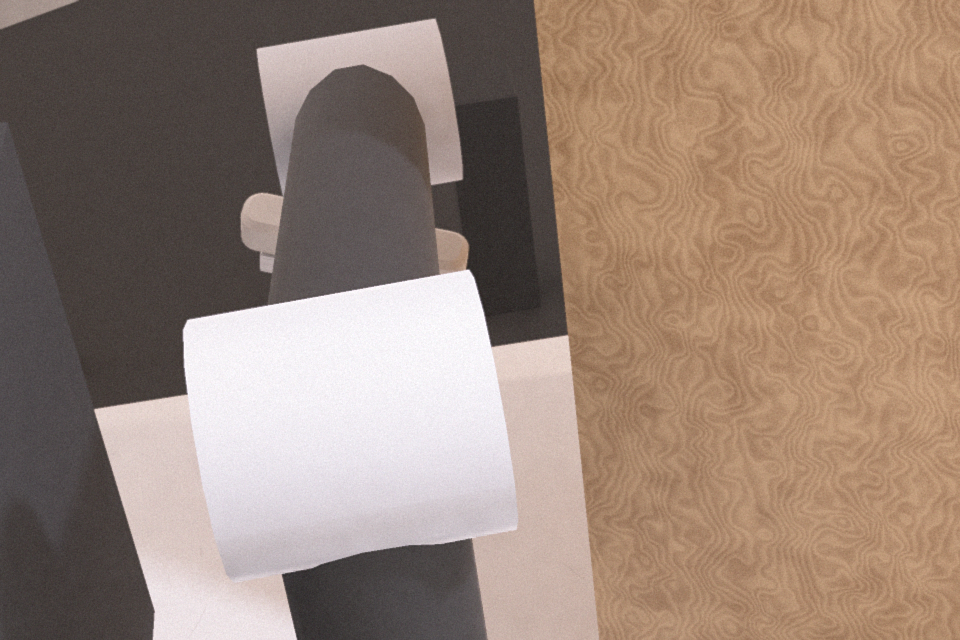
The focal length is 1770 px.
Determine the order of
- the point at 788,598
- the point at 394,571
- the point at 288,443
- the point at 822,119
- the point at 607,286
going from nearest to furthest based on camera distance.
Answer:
the point at 288,443 < the point at 394,571 < the point at 822,119 < the point at 607,286 < the point at 788,598

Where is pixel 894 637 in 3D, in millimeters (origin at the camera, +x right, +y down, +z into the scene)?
(227, 174, 972)

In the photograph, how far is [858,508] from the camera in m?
0.929

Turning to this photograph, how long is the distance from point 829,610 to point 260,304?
92.34 inches

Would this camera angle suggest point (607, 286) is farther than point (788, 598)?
No

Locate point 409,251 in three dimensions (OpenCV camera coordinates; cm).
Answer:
(-3.2, -3.1, 79.6)

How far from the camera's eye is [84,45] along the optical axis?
13.895ft

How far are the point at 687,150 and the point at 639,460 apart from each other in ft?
0.674

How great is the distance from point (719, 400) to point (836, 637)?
167mm

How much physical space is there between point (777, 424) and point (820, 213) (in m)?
0.135

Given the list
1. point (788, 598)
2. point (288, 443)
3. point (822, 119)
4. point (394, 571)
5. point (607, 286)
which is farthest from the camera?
point (788, 598)

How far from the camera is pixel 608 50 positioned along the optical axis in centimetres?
83.1

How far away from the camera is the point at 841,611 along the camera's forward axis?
0.977 metres

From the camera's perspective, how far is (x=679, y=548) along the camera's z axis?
1.002 metres

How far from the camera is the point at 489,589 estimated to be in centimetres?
123.6

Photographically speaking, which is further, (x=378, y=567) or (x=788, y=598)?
(x=788, y=598)

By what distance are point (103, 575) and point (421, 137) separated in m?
0.303

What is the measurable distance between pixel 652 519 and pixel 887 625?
0.460 feet

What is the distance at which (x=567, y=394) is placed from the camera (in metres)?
1.407

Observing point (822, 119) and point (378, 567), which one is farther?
point (822, 119)

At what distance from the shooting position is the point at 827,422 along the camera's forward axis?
0.905 metres

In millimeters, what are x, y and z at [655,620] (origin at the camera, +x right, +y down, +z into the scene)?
(104, 177, 1045)

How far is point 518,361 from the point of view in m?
1.450
